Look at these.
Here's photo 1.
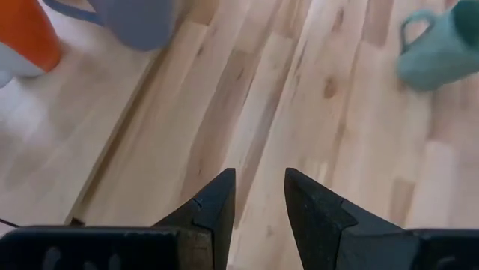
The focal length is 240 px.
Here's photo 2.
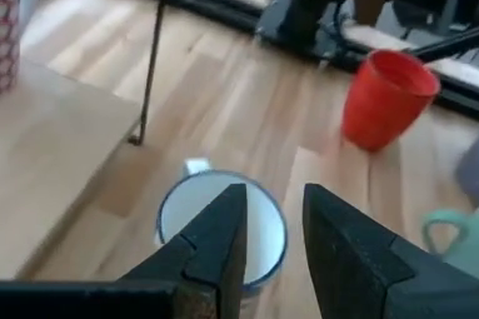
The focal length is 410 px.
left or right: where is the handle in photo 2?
Right
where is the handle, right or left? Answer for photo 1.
Right
